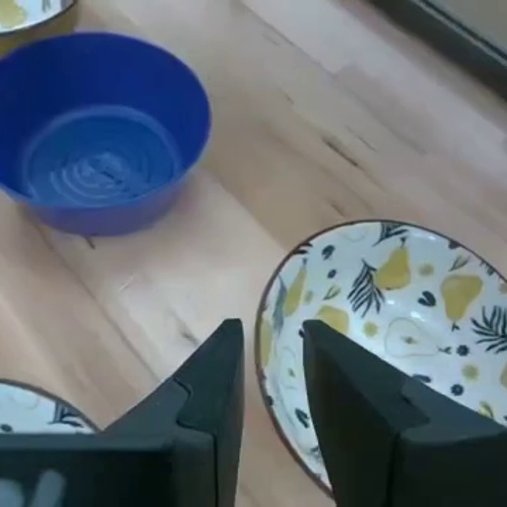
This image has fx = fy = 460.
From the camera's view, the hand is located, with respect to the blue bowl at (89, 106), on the right.
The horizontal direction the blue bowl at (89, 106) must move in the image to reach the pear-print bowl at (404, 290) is right.
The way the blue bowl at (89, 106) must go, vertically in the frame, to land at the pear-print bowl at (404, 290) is down.
